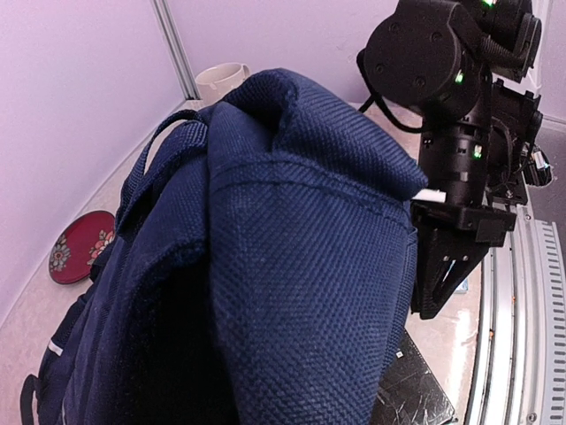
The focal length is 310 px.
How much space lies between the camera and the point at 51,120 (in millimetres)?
475

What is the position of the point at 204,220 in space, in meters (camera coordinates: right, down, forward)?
(-0.016, 0.001, 0.063)

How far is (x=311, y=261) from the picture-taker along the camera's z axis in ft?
0.190

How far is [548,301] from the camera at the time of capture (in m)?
0.274

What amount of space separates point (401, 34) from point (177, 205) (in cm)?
14.8

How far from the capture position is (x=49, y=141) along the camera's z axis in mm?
481

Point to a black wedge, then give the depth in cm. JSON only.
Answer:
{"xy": [436, 296], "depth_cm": 21.5}

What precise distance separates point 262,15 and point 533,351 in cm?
77.9

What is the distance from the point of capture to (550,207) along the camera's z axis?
1.176 feet

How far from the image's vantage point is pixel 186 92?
83.9cm

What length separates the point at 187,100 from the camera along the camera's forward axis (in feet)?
2.795

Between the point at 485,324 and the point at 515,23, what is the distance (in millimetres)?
298

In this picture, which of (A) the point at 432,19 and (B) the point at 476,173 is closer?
(A) the point at 432,19

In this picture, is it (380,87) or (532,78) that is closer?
(380,87)

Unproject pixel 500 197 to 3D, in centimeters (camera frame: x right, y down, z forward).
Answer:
(31.9, -2.2, 38.3)

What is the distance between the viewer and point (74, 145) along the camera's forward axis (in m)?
0.539

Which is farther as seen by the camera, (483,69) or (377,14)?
(377,14)

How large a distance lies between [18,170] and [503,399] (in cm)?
78.9
